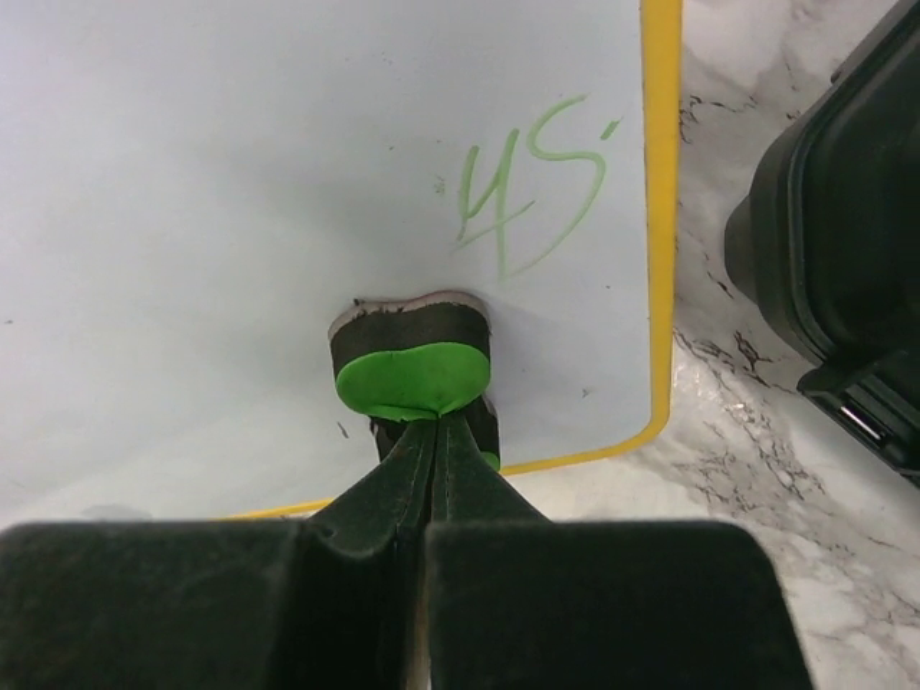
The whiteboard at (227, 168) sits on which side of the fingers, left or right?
Left.
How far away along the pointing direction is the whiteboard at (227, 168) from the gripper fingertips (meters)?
Approximately 0.019 meters.
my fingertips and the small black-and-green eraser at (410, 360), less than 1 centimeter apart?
Nope.
